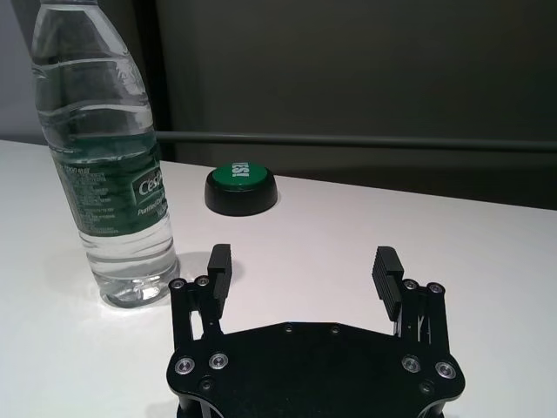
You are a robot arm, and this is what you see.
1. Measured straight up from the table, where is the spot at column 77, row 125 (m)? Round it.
0.14
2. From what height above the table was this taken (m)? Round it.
0.20
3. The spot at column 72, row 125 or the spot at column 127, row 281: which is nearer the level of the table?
spot at column 127, row 281
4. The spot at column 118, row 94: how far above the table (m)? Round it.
0.16
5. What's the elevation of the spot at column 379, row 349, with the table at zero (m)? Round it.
0.11
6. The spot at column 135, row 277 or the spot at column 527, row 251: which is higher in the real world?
spot at column 135, row 277
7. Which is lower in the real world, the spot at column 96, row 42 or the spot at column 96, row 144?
spot at column 96, row 144
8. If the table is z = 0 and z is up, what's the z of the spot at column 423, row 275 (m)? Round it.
0.00
